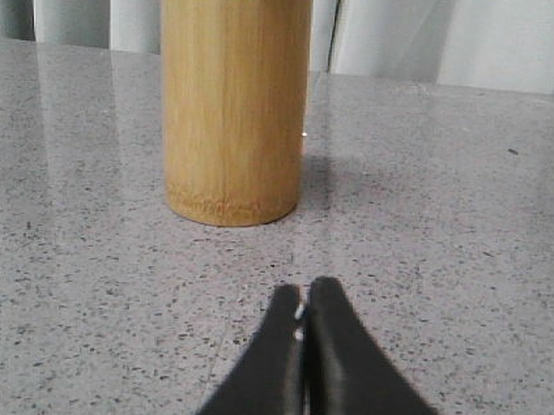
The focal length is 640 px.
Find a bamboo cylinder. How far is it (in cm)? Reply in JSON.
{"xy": [235, 25], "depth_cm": 30.8}
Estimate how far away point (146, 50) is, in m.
0.71
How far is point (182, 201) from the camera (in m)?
0.35
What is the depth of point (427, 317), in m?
0.29
